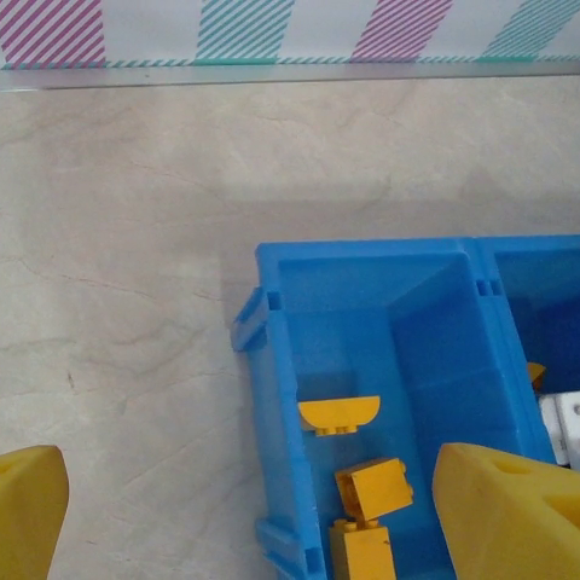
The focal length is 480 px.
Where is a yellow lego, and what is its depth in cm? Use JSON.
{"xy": [375, 488], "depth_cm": 32.6}
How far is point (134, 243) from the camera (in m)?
0.385
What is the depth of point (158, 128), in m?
0.425
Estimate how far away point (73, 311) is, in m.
0.357
